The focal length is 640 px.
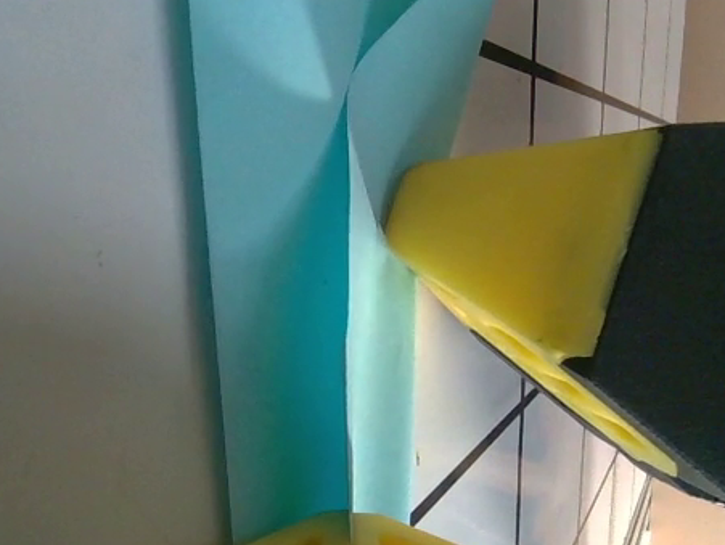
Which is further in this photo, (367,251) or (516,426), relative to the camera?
(516,426)

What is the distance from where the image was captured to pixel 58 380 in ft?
0.20

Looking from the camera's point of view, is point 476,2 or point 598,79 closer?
point 476,2

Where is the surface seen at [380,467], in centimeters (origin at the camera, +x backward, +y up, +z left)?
(-11.1, -3.5, -0.3)

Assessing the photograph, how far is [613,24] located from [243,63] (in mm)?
245

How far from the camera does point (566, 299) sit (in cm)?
8.8

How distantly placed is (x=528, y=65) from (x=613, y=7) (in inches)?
4.73

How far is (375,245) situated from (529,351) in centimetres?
3.0

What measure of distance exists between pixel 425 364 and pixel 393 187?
0.143 ft

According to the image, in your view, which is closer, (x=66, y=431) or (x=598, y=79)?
(x=66, y=431)

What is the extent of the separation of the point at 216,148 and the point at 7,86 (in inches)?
0.97

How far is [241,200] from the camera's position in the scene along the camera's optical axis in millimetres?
79

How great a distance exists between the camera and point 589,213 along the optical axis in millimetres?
89

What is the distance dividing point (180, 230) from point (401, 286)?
0.05 metres

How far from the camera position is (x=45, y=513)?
59mm

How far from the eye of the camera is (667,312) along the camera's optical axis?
8.8cm

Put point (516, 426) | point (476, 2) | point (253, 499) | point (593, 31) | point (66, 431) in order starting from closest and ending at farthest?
1. point (66, 431)
2. point (253, 499)
3. point (476, 2)
4. point (516, 426)
5. point (593, 31)

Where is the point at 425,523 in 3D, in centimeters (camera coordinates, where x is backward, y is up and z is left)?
(-14.0, -5.6, -1.4)

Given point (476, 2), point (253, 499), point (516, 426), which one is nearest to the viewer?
point (253, 499)

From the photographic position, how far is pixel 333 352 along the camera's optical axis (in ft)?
0.32

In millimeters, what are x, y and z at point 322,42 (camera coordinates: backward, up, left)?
(-84, 30, 5)

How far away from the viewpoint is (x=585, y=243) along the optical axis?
0.09m

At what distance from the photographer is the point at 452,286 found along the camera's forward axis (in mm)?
98
